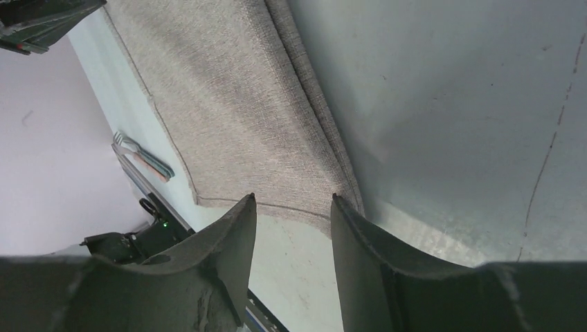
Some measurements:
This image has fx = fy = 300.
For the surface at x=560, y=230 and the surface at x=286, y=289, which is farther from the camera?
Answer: the surface at x=286, y=289
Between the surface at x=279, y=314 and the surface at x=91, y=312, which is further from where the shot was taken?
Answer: the surface at x=279, y=314
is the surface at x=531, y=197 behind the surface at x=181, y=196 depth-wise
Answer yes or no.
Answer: no
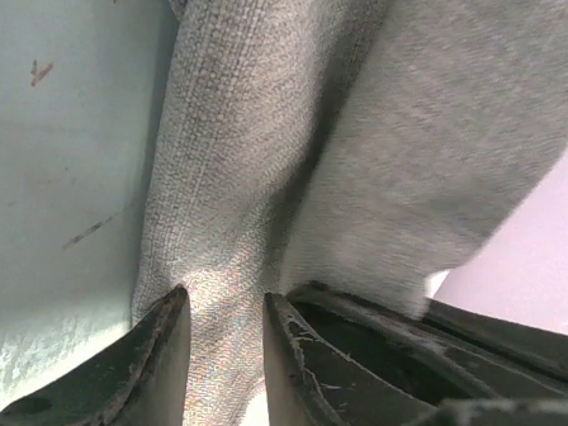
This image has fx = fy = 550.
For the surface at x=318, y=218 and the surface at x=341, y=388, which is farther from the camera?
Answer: the surface at x=318, y=218
